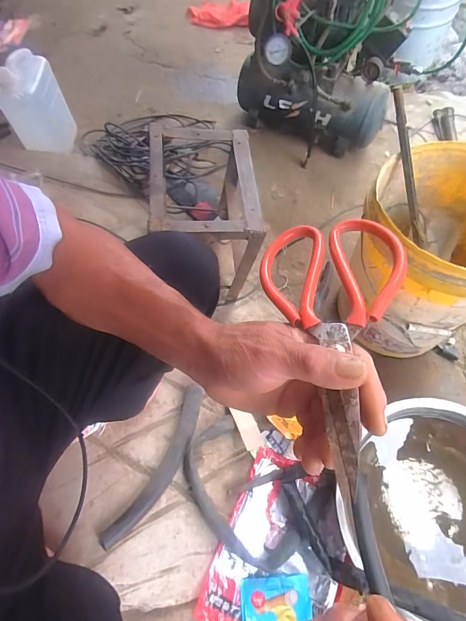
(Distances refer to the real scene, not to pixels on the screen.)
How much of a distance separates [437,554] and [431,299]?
19.33 inches

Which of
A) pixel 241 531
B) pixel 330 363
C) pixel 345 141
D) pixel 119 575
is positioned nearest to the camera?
pixel 330 363

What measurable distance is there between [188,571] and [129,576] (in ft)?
0.345

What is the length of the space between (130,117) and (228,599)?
4.894ft

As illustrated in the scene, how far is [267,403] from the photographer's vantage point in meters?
0.289

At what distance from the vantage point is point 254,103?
118.7cm

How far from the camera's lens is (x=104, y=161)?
1052 mm

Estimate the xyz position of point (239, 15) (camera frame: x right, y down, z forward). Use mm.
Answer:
(28, -1278, 1530)

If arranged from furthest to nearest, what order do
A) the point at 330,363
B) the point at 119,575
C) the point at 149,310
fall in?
the point at 119,575 > the point at 149,310 > the point at 330,363

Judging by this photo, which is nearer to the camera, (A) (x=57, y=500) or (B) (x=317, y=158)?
(A) (x=57, y=500)

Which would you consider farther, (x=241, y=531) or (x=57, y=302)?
(x=241, y=531)

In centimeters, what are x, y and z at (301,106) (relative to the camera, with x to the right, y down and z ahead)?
(21.1, -63.0, 109.0)

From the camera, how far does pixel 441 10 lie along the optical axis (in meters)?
1.375

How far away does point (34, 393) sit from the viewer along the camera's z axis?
0.416 meters

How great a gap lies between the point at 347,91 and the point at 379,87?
3.46 inches

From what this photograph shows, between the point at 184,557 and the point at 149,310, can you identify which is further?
the point at 184,557

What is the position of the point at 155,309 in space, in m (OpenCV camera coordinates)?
(-0.066, -0.001, 0.302)

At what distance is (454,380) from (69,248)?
2.909 feet

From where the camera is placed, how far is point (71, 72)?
1466mm

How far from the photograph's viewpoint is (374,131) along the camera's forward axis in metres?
1.109

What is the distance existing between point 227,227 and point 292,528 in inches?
23.18

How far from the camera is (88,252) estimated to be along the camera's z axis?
0.340 m

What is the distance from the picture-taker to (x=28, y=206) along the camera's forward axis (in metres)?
0.313
